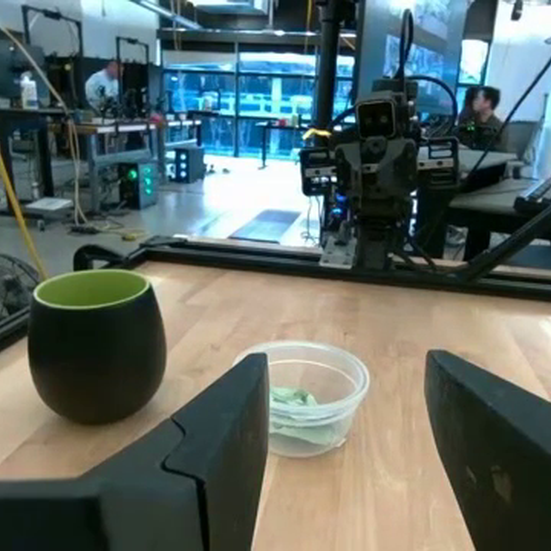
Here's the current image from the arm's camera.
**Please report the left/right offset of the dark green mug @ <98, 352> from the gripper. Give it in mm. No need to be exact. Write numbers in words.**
Left: one hundred fifty-four millimetres.

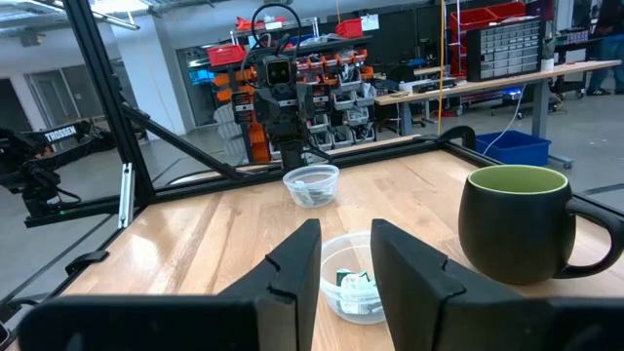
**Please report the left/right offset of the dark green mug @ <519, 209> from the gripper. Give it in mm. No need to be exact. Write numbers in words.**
Right: one hundred seventy-two millimetres.

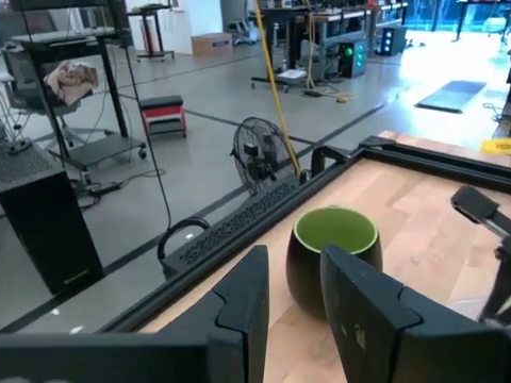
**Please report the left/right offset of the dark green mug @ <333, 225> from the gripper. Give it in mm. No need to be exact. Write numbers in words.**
Right: seventy-two millimetres.

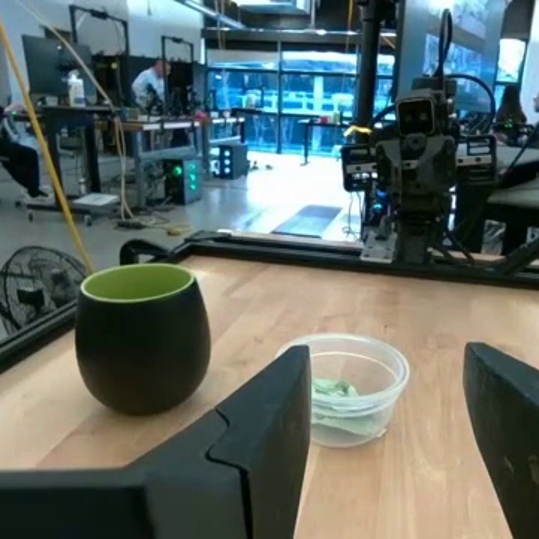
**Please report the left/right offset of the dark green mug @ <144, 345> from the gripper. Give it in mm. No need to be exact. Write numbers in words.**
Left: one hundred fifty-four millimetres.

